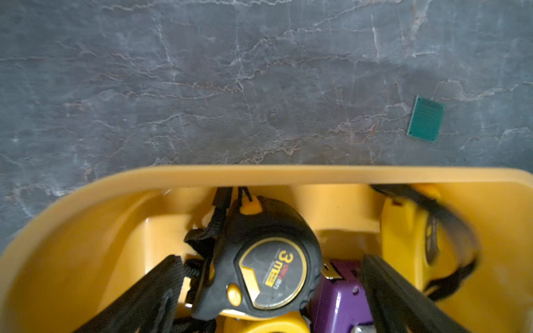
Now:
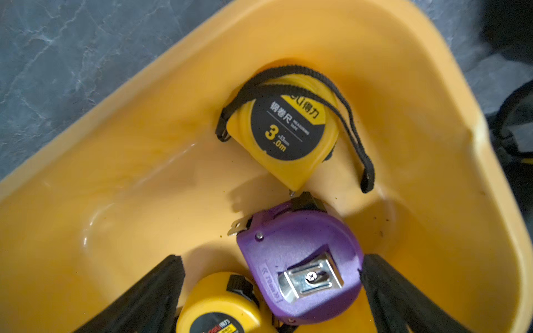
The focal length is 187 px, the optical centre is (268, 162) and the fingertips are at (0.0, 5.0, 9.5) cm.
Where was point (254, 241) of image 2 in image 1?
[350, 293]
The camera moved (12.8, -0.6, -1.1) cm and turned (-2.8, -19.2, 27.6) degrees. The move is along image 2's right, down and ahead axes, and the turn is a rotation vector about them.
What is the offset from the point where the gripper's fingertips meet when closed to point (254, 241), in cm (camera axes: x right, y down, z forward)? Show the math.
Match in image 1: (350, 293)
Lens distortion: small
Without the rotation = (350, 293) rotated by (2.8, 19.2, -27.6) degrees = (507, 234)
Parallax in x = 507 - 254 = 253 px
Pixels from centre = 507 - 268 = 239 px
Depth = (focal length × move right - pixels from centre × move ahead) / parallax = (187 × 12.8 - 239 × (-1.1)) / 253 = (2393.6 - (-262.9)) / 253 = 2656.5 / 253 = 10.5 cm
Right of the camera ≈ -0.8 cm
Down from the camera ≈ 4.2 cm
Offset = (right, down, depth) - fingertips = (-0.8, 4.2, 10.5) - (0.0, 5.0, 9.5) = (-0.8, -0.8, 1.0) cm
Is that point where the fingertips would close? maybe
